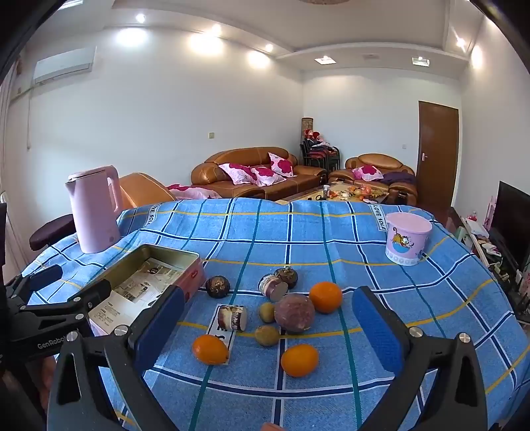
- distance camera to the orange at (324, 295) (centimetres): 25.1
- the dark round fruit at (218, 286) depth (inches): 11.3
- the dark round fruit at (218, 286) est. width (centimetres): 3.7
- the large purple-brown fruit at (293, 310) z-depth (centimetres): 21.5
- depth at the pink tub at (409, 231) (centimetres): 30.7
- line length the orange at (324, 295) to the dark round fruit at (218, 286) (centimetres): 15.3
